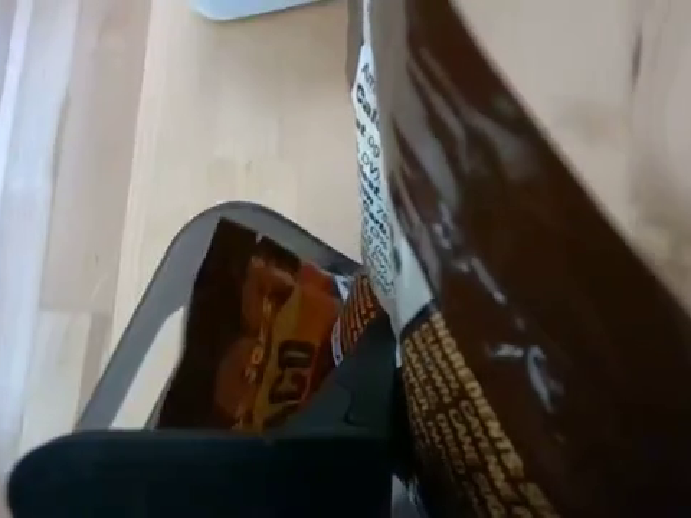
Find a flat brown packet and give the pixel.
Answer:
(500, 361)

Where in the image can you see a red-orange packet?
(262, 346)

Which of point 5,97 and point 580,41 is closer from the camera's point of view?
point 580,41

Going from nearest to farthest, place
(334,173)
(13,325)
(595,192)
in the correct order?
1. (595,192)
2. (334,173)
3. (13,325)

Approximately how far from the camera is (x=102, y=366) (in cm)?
23.4

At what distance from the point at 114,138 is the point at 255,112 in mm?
80

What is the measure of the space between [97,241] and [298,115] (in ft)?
0.403

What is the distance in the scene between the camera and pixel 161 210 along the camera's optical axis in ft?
0.777

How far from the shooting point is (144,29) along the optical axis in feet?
0.829

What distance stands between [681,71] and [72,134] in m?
0.294

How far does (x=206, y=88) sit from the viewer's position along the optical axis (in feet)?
0.785

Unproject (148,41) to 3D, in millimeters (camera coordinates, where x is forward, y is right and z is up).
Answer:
(251, -105, 116)

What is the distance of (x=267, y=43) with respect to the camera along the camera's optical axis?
0.768ft

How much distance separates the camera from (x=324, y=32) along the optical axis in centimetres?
22.7

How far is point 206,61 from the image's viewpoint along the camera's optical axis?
0.791 ft

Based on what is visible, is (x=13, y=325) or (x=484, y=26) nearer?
(x=484, y=26)

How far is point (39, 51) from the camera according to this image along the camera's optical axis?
0.268 meters

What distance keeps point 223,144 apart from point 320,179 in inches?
2.13

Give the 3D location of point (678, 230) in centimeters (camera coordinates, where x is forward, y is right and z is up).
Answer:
(17.9, 13.2, 1.1)
